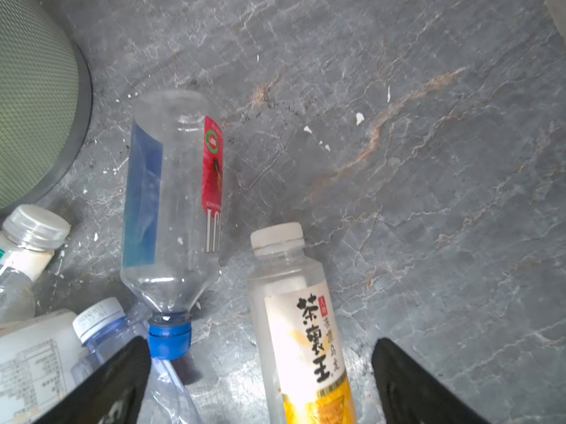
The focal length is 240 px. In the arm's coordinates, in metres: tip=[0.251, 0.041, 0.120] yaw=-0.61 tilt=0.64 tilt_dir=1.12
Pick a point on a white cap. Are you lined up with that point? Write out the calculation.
White cap: at (105, 311)
Spot straight below the gripper: (270, 311)
Error right in the image: about -0.127 m
Error up in the image: about -0.006 m
Image right, in the arm's axes = (cos(yaw), sin(yaw)) = (cos(-0.61), sin(-0.61)) = (0.820, -0.573)
Image up, in the arm's axes = (-sin(yaw), cos(yaw)) = (0.573, 0.820)
Move = error right * image right + error up * image up = -0.127 * (0.820, -0.573) + (-0.006) * (0.573, 0.820) = (-0.108, 0.068) m
Target = tip + move = (0.251, 0.041) + (-0.108, 0.068) = (0.143, 0.109) m
Length of the move = sqrt((-0.108)^2 + 0.068^2) = 0.128 m
Lined up (within 0.02 m)? 0.128 >= 0.02, so no
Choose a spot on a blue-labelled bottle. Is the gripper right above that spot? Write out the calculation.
Blue-labelled bottle: at (174, 187)
Spot straight below the gripper: (270, 311)
Error right in the image: about -0.063 m
Error up in the image: about 0.077 m
Image right, in the arm's axes = (cos(yaw), sin(yaw)) = (cos(-0.61), sin(-0.61)) = (0.820, -0.573)
Image up, in the arm's axes = (-sin(yaw), cos(yaw)) = (0.573, 0.820)
Move = error right * image right + error up * image up = -0.063 * (0.820, -0.573) + 0.077 * (0.573, 0.820) = (-0.008, 0.099) m
Target = tip + move = (0.251, 0.041) + (-0.008, 0.099) = (0.243, 0.140) m
Length of the move = sqrt((-0.008)^2 + 0.099^2) = 0.099 m
Lined up (within 0.02 m)? 0.099 >= 0.02, so no
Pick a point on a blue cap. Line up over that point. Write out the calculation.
Blue cap: at (169, 340)
Spot straight below the gripper: (270, 311)
Error right in the image: about -0.071 m
Error up in the image: about -0.021 m
Image right, in the arm's axes = (cos(yaw), sin(yaw)) = (cos(-0.61), sin(-0.61)) = (0.820, -0.573)
Image up, in the arm's axes = (-sin(yaw), cos(yaw)) = (0.573, 0.820)
Move = error right * image right + error up * image up = -0.071 * (0.820, -0.573) + (-0.021) * (0.573, 0.820) = (-0.070, 0.023) m
Target = tip + move = (0.251, 0.041) + (-0.070, 0.023) = (0.181, 0.064) m
Length of the move = sqrt((-0.070)^2 + 0.023^2) = 0.074 m
Lined up to begin with (within 0.02 m)? 0.074 >= 0.02, so no
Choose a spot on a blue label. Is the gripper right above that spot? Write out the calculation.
Blue label: at (141, 208)
Spot straight below the gripper: (270, 311)
Error right in the image: about -0.086 m
Error up in the image: about 0.063 m
Image right, in the arm's axes = (cos(yaw), sin(yaw)) = (cos(-0.61), sin(-0.61)) = (0.820, -0.573)
Image up, in the arm's axes = (-sin(yaw), cos(yaw)) = (0.573, 0.820)
Move = error right * image right + error up * image up = -0.086 * (0.820, -0.573) + 0.063 * (0.573, 0.820) = (-0.034, 0.101) m
Target = tip + move = (0.251, 0.041) + (-0.034, 0.101) = (0.217, 0.142) m
Length of the move = sqrt((-0.034)^2 + 0.101^2) = 0.107 m
Lined up (within 0.02 m)? 0.107 >= 0.02, so no
